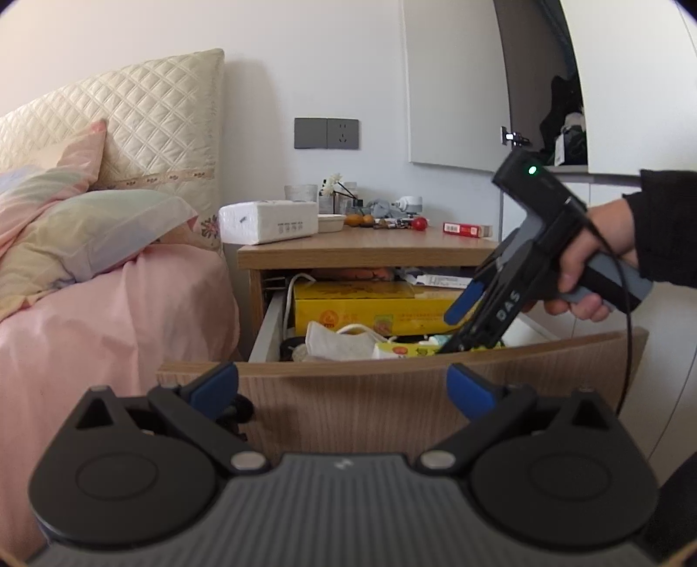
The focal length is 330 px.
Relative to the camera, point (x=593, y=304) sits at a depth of 8.4 in.
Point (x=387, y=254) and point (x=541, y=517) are 15.1 in apart.
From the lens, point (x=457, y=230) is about 22.9 in away.
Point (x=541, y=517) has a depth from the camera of 1.5 in.
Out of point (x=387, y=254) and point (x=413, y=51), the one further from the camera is point (x=413, y=51).
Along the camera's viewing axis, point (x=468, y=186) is 35.5 in out.
